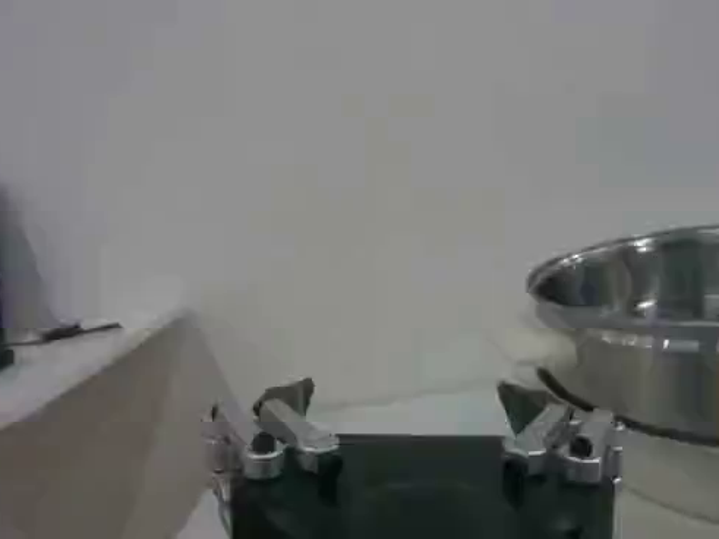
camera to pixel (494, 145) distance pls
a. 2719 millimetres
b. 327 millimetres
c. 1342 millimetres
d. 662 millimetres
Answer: d
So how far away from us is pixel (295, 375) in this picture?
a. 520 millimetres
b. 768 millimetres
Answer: b
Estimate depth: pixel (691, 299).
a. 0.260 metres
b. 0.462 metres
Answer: b
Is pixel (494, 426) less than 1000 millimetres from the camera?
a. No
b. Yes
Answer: b
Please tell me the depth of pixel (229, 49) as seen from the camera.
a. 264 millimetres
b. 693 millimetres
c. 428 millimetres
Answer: b
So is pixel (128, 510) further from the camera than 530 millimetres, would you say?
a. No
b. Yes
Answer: b
